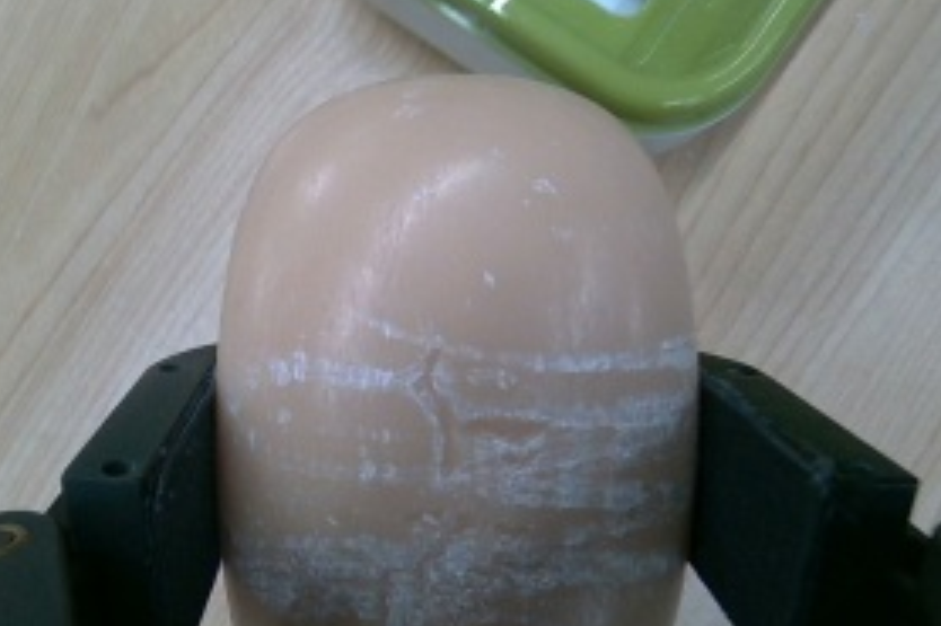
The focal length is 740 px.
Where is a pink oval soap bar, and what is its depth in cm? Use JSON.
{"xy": [458, 346], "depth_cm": 6.9}
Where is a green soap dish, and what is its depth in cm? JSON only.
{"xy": [533, 35], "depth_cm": 12.9}
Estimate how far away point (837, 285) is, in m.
0.16
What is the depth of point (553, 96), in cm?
7.9
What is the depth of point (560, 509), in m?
0.07
